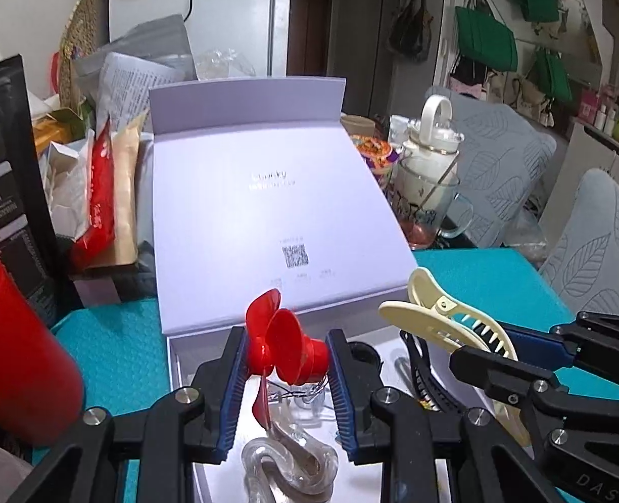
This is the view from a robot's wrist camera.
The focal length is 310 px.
Which of these two is further from the camera: the surface at (x=197, y=387), the surface at (x=416, y=374)?
Answer:
The surface at (x=416, y=374) is farther.
From the camera, how far is the surface at (x=179, y=220) (cm)? No need to be exact.
Answer:
The surface at (x=179, y=220) sits about 24cm away.
Range to the surface at (x=59, y=340) (cm)? No need to be exact.
Answer:
Its depth is about 22cm.
